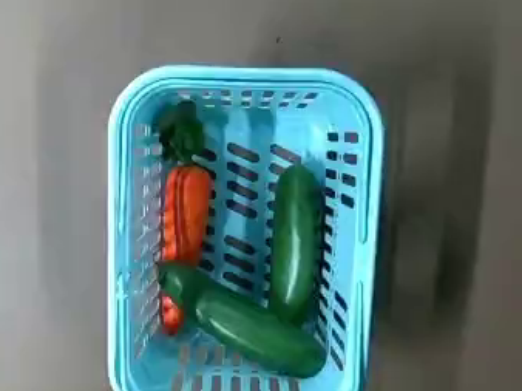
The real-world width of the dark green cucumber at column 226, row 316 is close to 44 mm.
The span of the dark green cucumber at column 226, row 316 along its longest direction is 165 mm.
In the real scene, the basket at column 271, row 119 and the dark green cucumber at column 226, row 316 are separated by 192 mm, point to point.
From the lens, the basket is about 572 mm away.
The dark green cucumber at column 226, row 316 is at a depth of 525 mm.
